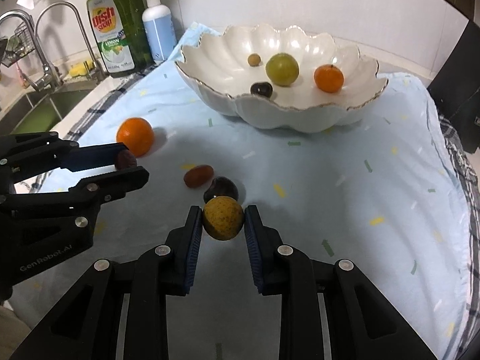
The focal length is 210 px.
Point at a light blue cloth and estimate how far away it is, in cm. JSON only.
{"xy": [373, 190], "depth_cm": 16.4}
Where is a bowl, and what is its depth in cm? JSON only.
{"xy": [215, 68], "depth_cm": 31.1}
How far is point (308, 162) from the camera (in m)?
0.20
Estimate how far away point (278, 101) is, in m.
0.26
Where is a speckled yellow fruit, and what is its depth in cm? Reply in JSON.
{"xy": [222, 212], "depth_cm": 11.2}
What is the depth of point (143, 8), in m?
0.33
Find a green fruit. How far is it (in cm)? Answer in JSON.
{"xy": [282, 66], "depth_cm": 25.9}
